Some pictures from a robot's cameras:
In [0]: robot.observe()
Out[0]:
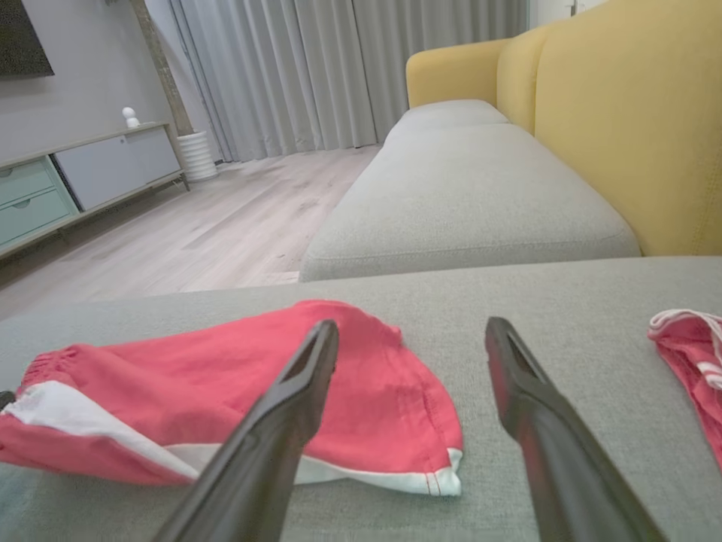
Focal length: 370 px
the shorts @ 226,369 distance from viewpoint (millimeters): 244
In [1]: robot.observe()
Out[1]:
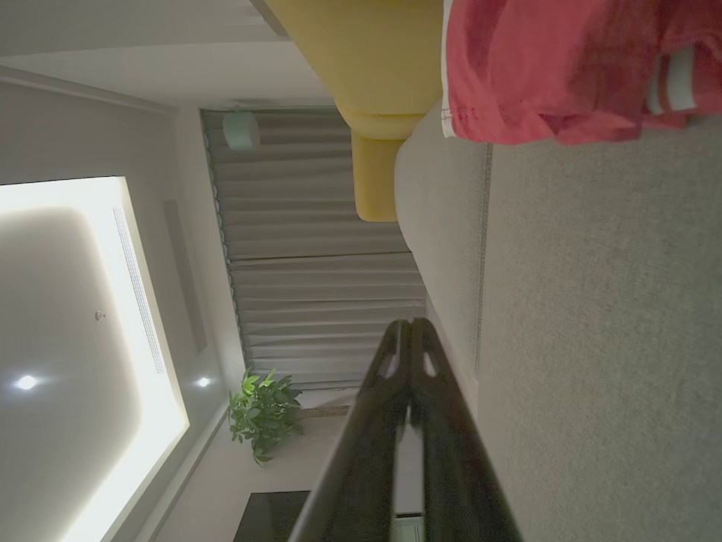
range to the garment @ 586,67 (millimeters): 103
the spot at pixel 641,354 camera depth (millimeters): 142
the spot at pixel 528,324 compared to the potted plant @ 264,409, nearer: spot at pixel 528,324
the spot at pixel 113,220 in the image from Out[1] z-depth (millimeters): 2866
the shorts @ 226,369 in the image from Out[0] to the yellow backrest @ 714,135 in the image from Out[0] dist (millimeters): 587
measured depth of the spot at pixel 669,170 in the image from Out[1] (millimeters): 130
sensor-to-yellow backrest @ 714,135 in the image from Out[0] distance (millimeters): 404
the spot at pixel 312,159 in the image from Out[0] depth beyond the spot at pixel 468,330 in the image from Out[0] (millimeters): 3091
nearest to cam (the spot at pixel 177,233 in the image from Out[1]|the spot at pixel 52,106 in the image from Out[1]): spot at pixel 52,106 in the image from Out[1]
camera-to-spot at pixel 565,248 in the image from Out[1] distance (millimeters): 205
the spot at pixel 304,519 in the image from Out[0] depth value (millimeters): 189
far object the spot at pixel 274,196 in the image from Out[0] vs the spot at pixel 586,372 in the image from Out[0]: spot at pixel 274,196 in the image from Out[0]
